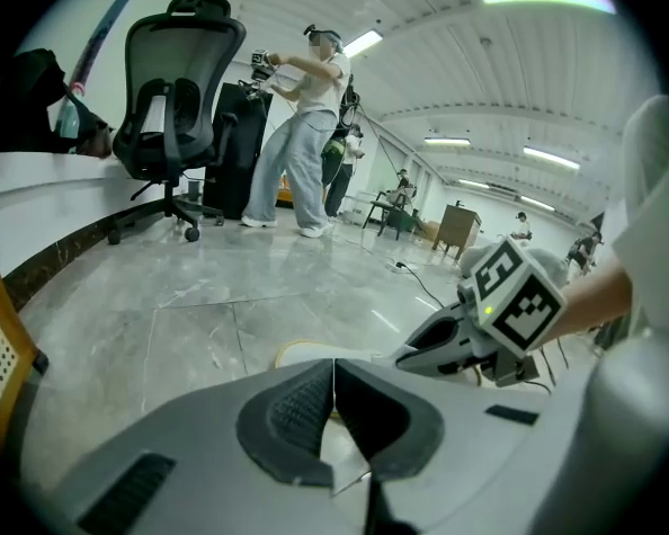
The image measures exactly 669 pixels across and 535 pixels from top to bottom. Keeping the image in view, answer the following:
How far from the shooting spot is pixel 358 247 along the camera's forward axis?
4.106ft

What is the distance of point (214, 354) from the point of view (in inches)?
9.03

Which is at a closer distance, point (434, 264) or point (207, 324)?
point (207, 324)

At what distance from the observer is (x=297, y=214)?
1.143 metres

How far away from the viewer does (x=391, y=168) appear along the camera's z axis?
461.9 cm

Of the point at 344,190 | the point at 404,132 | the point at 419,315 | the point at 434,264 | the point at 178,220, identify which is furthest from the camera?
the point at 404,132

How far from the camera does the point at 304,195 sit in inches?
41.79

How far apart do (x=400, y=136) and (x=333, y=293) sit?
5.803 meters

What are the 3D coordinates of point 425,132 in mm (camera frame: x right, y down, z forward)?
(2460, -3698, 3605)

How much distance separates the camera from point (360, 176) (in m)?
4.218

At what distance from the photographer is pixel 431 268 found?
1251 mm

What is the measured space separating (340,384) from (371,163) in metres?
5.146

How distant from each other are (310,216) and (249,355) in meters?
1.016

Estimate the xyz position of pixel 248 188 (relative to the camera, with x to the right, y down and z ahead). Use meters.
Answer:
(-0.678, -0.628, 1.191)

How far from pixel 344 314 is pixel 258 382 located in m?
0.375

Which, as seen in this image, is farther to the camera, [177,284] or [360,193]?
[360,193]

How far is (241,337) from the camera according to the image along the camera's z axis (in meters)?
0.281

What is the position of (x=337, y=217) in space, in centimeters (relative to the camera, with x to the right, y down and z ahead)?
(5.0, -87.9, 293.7)

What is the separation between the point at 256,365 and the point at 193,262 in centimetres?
46.1

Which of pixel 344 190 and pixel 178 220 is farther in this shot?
pixel 344 190

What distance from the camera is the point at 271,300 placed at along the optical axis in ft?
1.359

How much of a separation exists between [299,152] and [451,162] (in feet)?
21.088

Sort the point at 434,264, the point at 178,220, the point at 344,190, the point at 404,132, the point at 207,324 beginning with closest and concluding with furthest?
the point at 207,324
the point at 178,220
the point at 434,264
the point at 344,190
the point at 404,132
